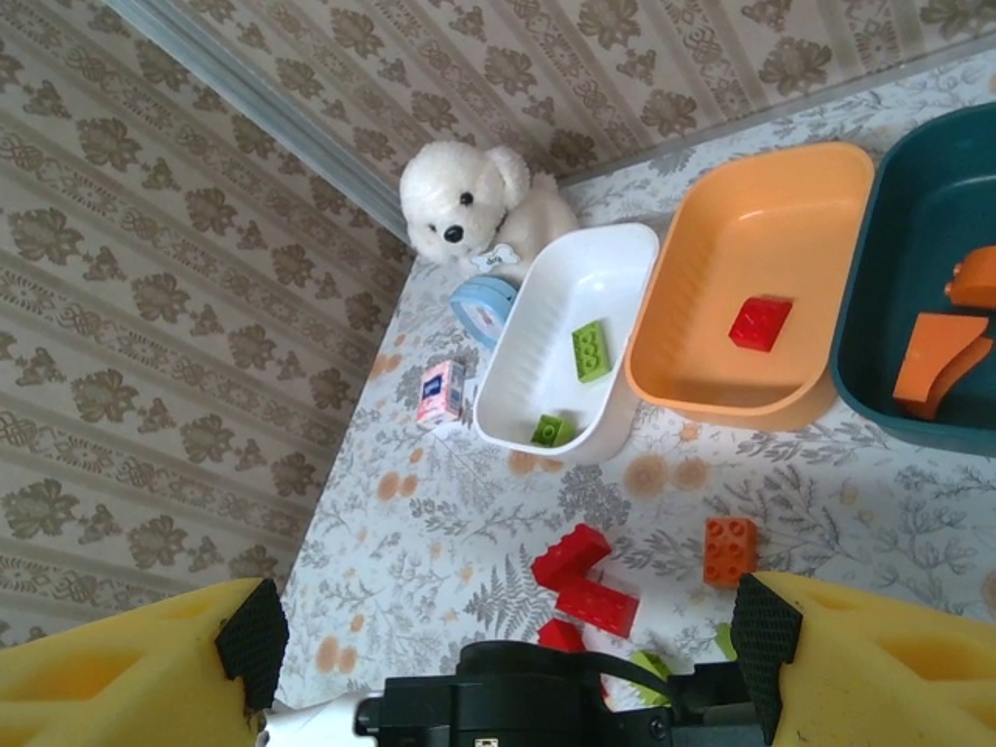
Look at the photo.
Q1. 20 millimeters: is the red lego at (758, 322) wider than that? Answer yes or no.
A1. yes

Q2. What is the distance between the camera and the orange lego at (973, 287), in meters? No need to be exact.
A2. The camera is 0.40 meters from the orange lego at (973, 287).

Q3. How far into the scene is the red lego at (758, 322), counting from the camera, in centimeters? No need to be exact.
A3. Somewhere near 50 centimeters.

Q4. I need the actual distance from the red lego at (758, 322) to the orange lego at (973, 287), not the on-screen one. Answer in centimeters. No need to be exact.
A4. About 14 centimeters, straight-line.

